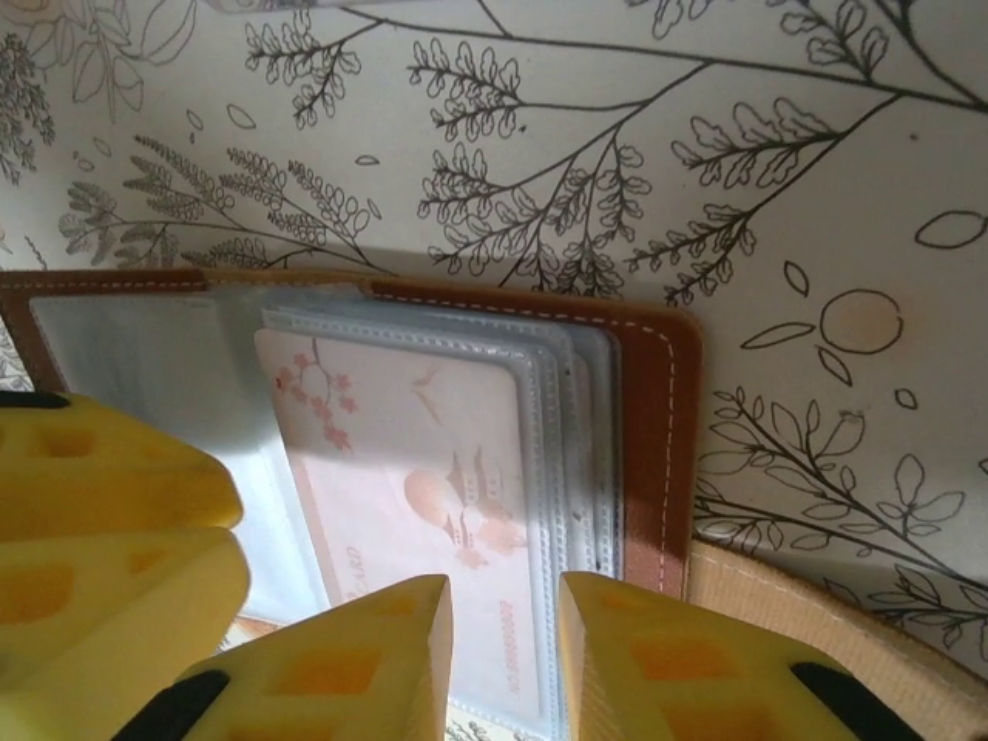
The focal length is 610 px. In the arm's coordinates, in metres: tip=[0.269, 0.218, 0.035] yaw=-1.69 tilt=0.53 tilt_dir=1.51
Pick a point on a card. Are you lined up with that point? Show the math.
Card: pixel (419, 465)
Going straight down, the gripper lands at: (542, 548)
Gap right in the image ≈ -0.022 m
Gap up in the image ≈ 0.010 m
Image right, in the arm's axes = (cos(yaw), sin(yaw)) = (cos(-1.69), sin(-1.69)) = (-0.119, -0.993)
Image up, in the arm's axes = (-sin(yaw), cos(yaw)) = (0.993, -0.119)
Move = gap right · image right + gap up · image up = -0.022 · (-0.119, -0.993) + 0.010 · (0.993, -0.119) = (0.013, 0.021) m
Target = tip + move = (0.269, 0.218) + (0.013, 0.021) = (0.282, 0.239) m
Length of the move = √(0.013² + 0.021²) = 0.025 m
Lined up (within 0.02 m)? 0.025 ≥ 0.02, so no
